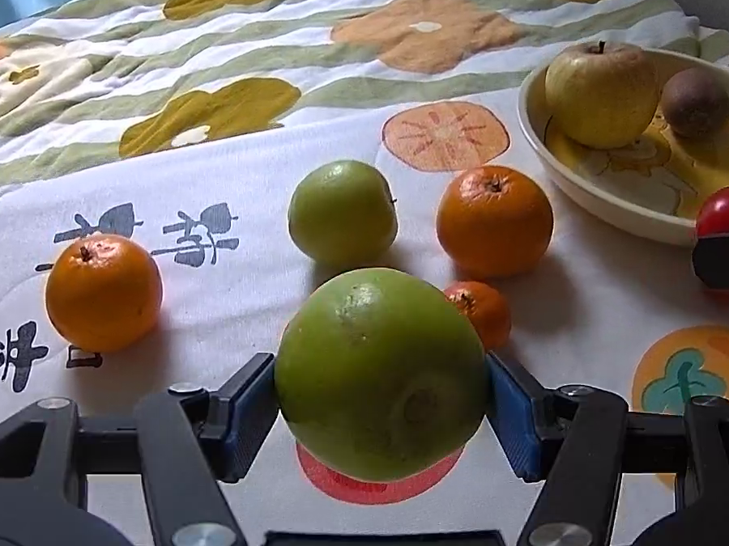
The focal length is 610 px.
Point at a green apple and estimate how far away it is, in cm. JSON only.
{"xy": [381, 370], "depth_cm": 12.1}
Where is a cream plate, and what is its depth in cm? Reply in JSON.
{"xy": [683, 176], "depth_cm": 33.8}
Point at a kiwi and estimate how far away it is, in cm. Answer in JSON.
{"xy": [697, 103], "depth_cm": 34.2}
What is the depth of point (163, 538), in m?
0.061
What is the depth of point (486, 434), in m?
0.233
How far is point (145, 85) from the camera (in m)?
0.882
